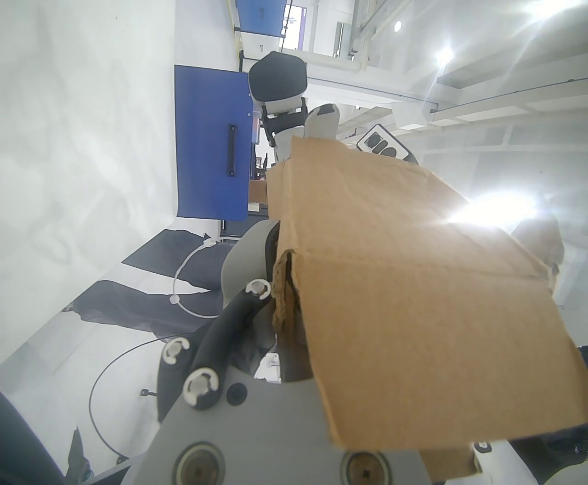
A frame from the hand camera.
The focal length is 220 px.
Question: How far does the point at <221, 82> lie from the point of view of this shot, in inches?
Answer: 21.9

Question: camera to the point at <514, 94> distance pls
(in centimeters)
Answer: 325.3

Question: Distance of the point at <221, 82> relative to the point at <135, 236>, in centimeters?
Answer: 45.4

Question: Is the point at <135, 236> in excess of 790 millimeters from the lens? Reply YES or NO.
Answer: NO.

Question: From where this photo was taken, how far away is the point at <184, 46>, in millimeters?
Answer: 2113

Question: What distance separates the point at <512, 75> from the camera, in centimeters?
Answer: 332.5

